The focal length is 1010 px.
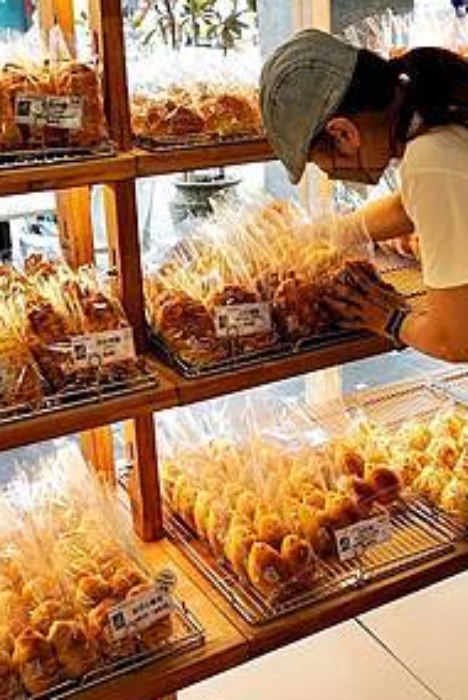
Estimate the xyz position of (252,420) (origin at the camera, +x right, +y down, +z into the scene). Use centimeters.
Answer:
(4, 16, 231)

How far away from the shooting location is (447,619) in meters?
2.67

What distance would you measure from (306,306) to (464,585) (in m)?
1.24

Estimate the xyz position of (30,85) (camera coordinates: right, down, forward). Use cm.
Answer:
(-33, -44, 166)

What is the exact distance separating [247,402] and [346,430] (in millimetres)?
240

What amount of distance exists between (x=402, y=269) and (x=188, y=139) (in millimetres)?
683

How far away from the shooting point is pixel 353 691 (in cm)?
245

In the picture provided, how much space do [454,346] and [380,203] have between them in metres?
0.57

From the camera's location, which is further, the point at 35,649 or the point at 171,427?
the point at 171,427

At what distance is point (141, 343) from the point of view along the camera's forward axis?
6.25 feet

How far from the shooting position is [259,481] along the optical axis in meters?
2.11

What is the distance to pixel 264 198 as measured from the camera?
2170 mm

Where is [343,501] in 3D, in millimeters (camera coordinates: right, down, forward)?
(220, 300, 2042)

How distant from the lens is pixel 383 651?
2572 mm

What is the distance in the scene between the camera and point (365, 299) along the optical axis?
190cm

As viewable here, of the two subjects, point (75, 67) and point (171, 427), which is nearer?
point (75, 67)

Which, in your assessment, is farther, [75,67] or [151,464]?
[151,464]

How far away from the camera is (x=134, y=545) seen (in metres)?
1.95

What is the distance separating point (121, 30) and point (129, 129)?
6.6 inches

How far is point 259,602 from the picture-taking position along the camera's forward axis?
6.25 feet

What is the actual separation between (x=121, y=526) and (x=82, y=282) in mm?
479

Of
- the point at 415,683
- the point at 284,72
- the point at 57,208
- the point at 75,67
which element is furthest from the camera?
the point at 415,683

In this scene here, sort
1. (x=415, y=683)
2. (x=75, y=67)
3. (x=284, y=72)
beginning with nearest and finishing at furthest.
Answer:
(x=284, y=72) < (x=75, y=67) < (x=415, y=683)
